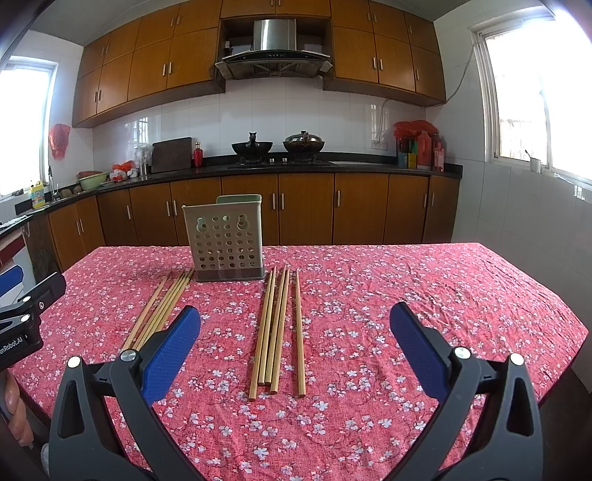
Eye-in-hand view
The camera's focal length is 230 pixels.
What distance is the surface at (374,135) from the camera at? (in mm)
around 1961mm
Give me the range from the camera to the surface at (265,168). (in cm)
around 144.5cm
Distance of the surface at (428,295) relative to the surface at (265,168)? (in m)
around 1.312m
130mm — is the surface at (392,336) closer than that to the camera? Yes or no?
no
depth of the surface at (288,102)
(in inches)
around 70.4in
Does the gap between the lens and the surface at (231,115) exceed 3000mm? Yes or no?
no
